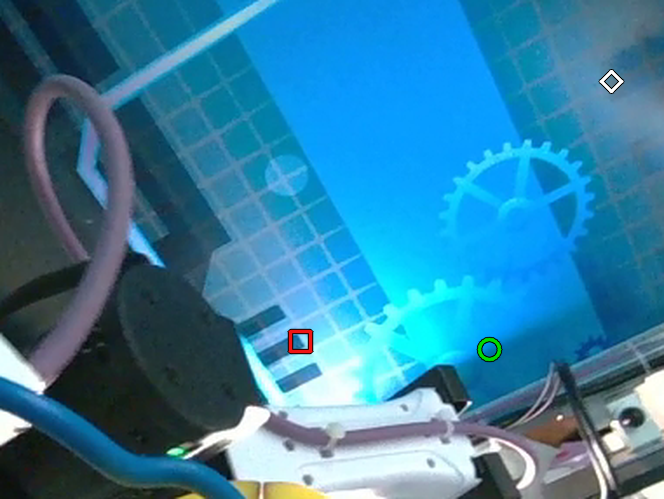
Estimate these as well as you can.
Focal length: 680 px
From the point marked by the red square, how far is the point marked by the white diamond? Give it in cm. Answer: 40.8
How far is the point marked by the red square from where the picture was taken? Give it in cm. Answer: 76.6
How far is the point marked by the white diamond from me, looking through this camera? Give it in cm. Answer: 69.1
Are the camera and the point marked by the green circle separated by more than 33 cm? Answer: yes
